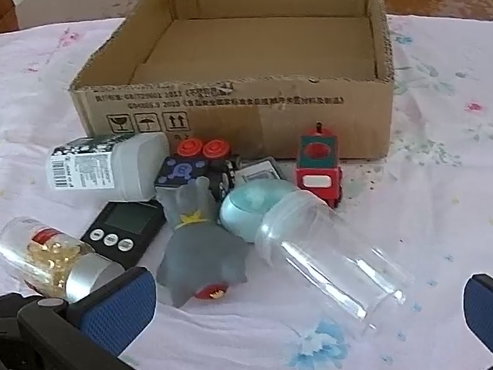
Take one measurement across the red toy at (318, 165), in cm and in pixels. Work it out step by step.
Actual size ≈ 2.8 cm
Edge pixels: (296, 165), (339, 165)
Apparent size = 339 - 296 = 43 px
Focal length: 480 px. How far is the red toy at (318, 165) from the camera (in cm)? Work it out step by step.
Depth = focal length * actual size / apparent size = 480 * 2.8 / 43 = 31.3 cm
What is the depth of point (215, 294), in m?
0.28
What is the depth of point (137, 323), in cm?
11.6
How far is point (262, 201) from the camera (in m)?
0.29
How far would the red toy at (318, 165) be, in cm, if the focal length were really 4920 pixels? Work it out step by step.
Depth = focal length * actual size / apparent size = 4920 * 2.8 / 43 = 320.4 cm
